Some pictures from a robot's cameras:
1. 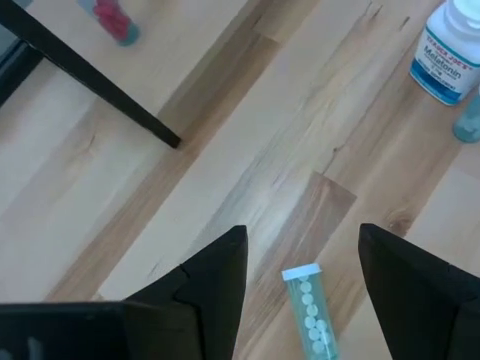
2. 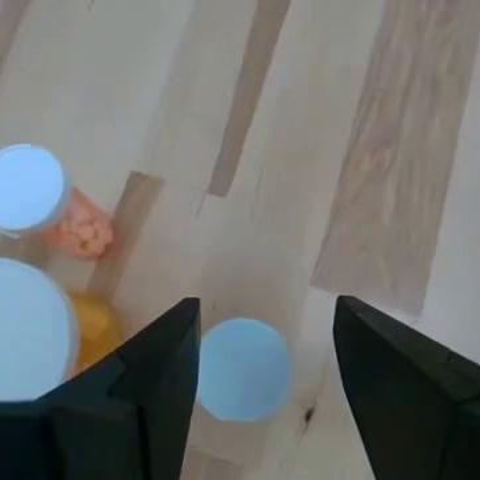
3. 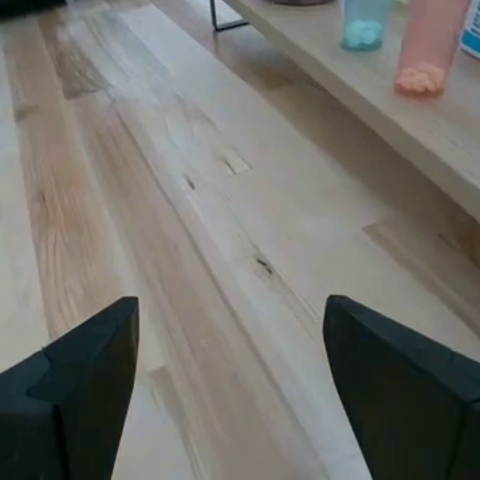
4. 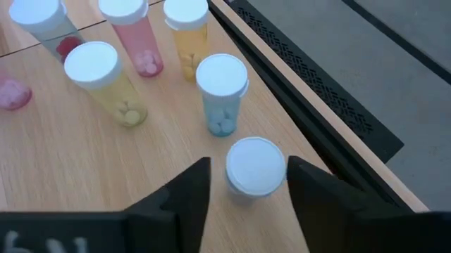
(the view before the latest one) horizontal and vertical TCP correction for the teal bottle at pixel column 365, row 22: 8 centimetres to the right; 9 centimetres up
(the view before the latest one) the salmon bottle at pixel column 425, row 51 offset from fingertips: 9 centimetres to the right; 7 centimetres up; 12 centimetres forward
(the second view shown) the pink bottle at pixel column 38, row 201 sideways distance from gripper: 7 centimetres to the left
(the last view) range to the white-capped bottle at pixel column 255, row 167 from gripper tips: 1 centimetre
